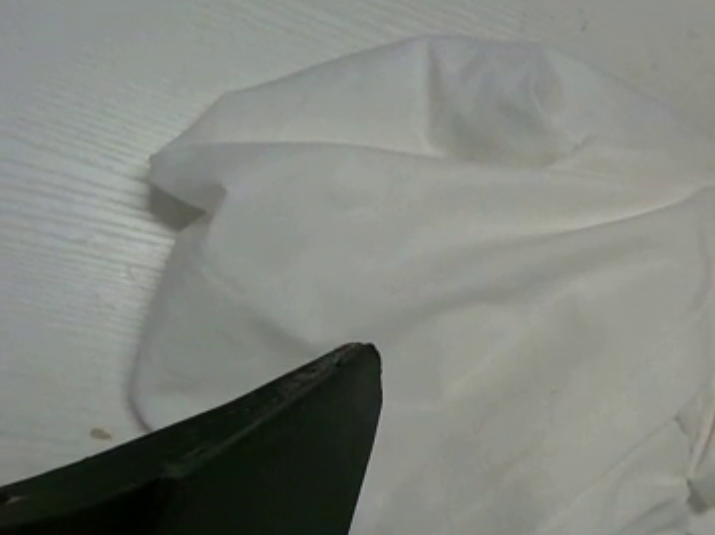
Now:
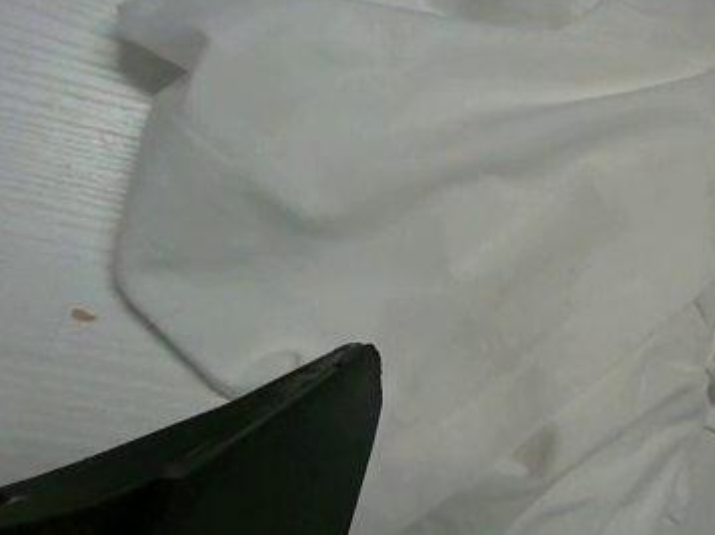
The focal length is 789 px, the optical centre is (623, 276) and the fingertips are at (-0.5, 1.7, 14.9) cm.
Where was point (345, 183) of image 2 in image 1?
[344, 312]
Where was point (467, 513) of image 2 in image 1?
out of view
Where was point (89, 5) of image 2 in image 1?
[125, 152]
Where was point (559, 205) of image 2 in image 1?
[546, 328]
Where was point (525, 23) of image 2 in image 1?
[518, 161]
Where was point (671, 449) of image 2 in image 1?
out of view
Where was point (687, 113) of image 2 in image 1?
[670, 237]
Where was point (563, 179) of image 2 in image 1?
[550, 304]
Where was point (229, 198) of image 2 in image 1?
[236, 327]
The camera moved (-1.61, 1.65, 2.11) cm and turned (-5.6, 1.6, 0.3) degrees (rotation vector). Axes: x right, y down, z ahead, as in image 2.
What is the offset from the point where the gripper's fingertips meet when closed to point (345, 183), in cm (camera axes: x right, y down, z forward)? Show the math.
In image 1: (344, 312)
Lens distortion: small
Without the rotation = (344, 312) rotated by (5.6, -1.6, -0.3) degrees = (319, 236)
Parallax in y = 236 - 183 = 53 px
Pixels from centre = 236 - 276 = -40 px
Depth = (focal length * move down - pixels from centre * move ahead) / parallax = (789 * 1.65 - (-40) * 2.11) / 53 = (1301.85 - (-84.4)) / 53 = 1386.25 / 53 = 26.2 cm
Right of the camera = (x - centre x) * depth / focal length = (345 - 623) * 26.2 / 789 = -9.2 cm
Down from the camera = (y - centre y) * depth / focal length = (183 - 276) * 26.2 / 789 = -3.1 cm
Offset = (right, down, depth) - fingertips = (-9.2, -3.1, 26.2) - (-0.5, 1.7, 14.9) = (-8.7, -4.8, 11.3) cm
Between the fingers? no
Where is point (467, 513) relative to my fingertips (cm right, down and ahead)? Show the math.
In image 1: out of view, so can't triangulate
Depth by eye: about 26.8 cm
Right of the camera = (x - centre x) * depth / focal length = (467 - 623) * 26.8 / 789 = -5.3 cm
Down from the camera = (y - centre y) * depth / focal length = (513 - 276) * 26.8 / 789 = 8.1 cm
Offset = (right, down, depth) - fingertips = (-5.3, 8.1, 26.8) - (-0.5, 1.7, 14.9) = (-4.8, 6.4, 11.9) cm
Between the fingers? no
